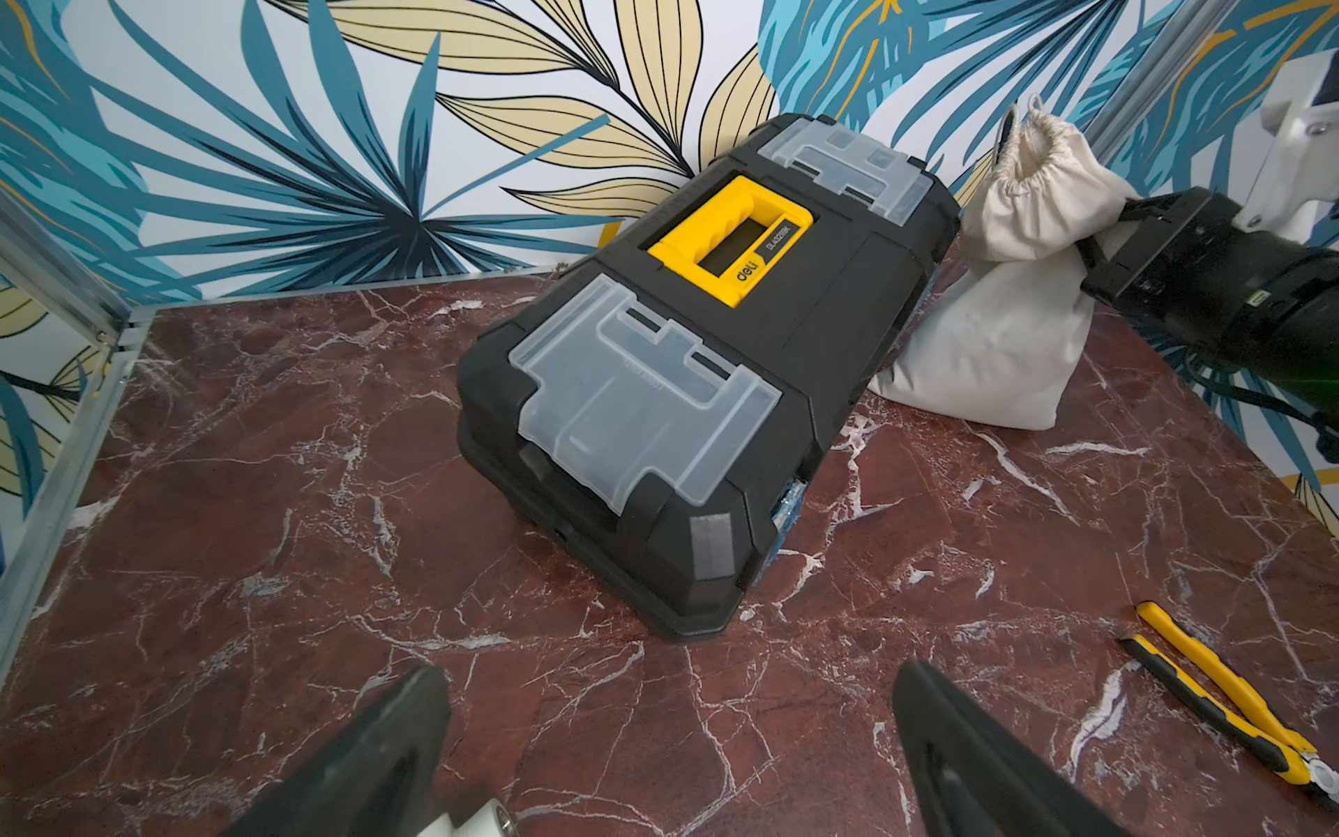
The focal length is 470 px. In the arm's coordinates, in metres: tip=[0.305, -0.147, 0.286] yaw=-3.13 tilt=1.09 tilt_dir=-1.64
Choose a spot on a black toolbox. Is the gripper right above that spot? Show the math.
Black toolbox: pixel (688, 406)
Where the gripper would land: (611, 745)
Offset right in the picture ≈ 0.024 m
Offset up in the picture ≈ 0.131 m
Picture right, in the arm's axes = (cos(yaw), sin(yaw)) = (cos(-3.13), sin(-3.13)) = (-1.000, -0.012)
Picture up, in the arm's axes = (-sin(yaw), cos(yaw)) = (0.012, -1.000)
Move = offset right × picture right + offset up × picture up = 0.024 × (-1.000, -0.012) + 0.131 × (0.012, -1.000) = (-0.022, -0.131) m
New position = tip + move = (0.305, -0.147) + (-0.022, -0.131) = (0.283, -0.278) m
Length of the move = √((-0.022)² + (-0.131)²) = 0.133 m
Lined up (within 0.02 m)? 0.133 ≥ 0.02, so no
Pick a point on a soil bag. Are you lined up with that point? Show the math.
Soil bag: pixel (1014, 326)
Where the gripper would land: (611, 745)
Offset right in the picture ≈ 0.308 m
Offset up in the picture ≈ 0.264 m
Picture right, in the arm's axes = (cos(yaw), sin(yaw)) = (cos(-3.13), sin(-3.13)) = (-1.000, -0.012)
Picture up, in the arm's axes = (-sin(yaw), cos(yaw)) = (0.012, -1.000)
Move = offset right × picture right + offset up × picture up = 0.308 × (-1.000, -0.012) + 0.264 × (0.012, -1.000) = (-0.305, -0.268) m
New position = tip + move = (0.305, -0.147) + (-0.305, -0.268) = (0.000, -0.415) m
Length of the move = √((-0.305)² + (-0.268)²) = 0.406 m
Lined up (within 0.02 m)? 0.406 ≥ 0.02, so no
